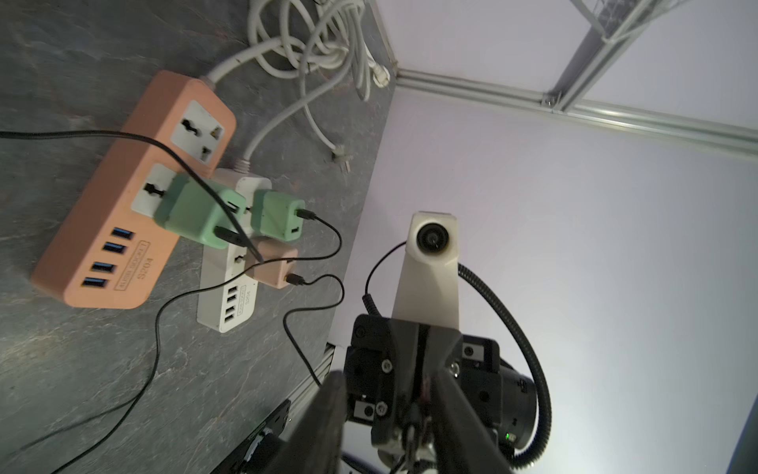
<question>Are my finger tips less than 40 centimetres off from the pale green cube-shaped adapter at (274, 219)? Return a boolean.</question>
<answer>true</answer>
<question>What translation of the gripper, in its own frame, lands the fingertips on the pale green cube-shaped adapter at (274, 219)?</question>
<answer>left 10.8 centimetres, down 2.1 centimetres, forward 18.3 centimetres</answer>
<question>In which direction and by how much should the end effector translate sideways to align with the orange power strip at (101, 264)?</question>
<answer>left 18.0 centimetres</answer>
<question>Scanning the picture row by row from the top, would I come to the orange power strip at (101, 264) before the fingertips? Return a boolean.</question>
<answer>true</answer>
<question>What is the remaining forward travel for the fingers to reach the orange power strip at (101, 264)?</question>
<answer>8.1 centimetres</answer>
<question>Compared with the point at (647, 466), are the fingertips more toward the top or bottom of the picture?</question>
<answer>top</answer>
